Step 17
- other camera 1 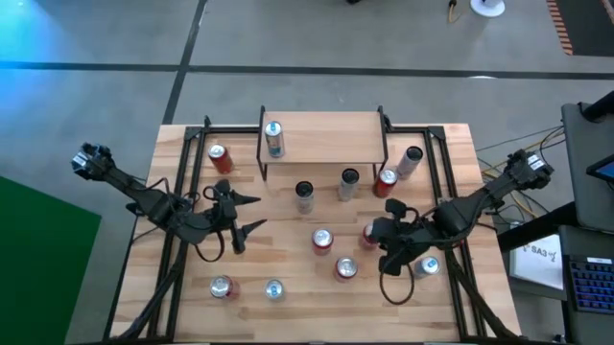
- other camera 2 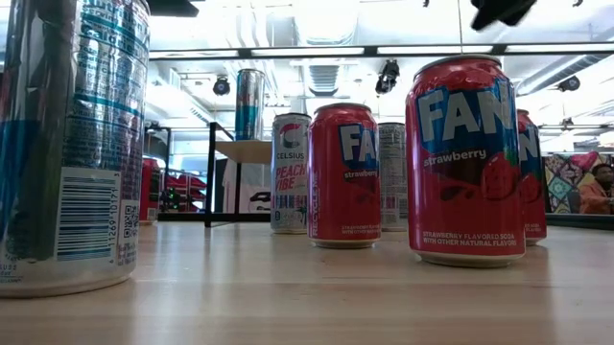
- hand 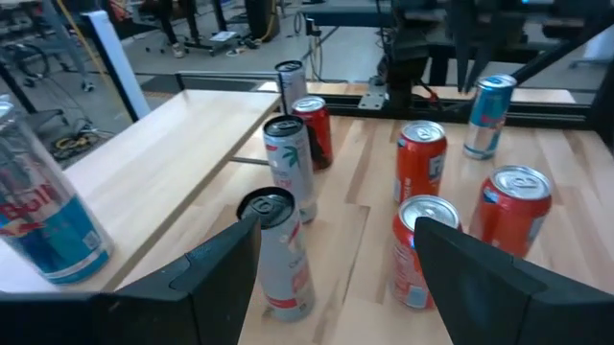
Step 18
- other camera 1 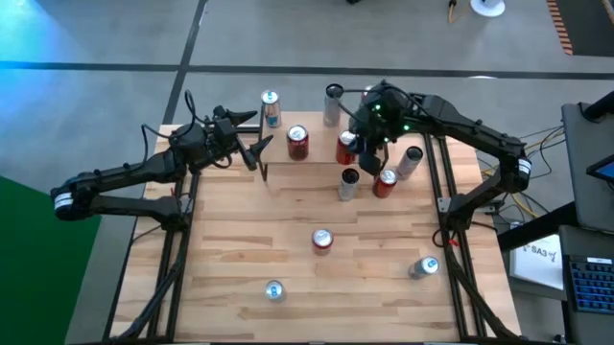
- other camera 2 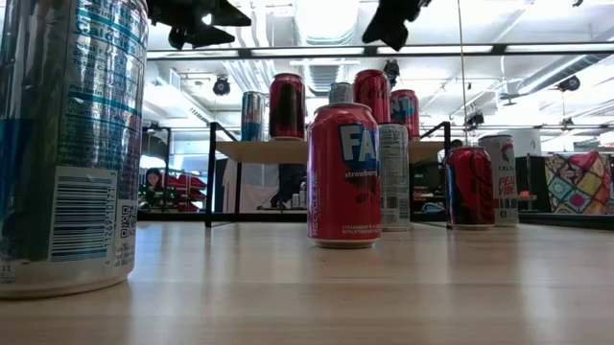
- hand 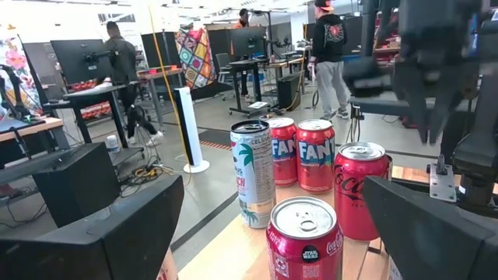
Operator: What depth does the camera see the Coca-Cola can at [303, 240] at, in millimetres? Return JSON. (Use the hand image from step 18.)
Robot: {"answer_mm": 192}
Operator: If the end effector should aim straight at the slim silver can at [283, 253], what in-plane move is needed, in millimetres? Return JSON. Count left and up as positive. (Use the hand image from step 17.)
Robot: {"left_mm": 34, "up_mm": -107}
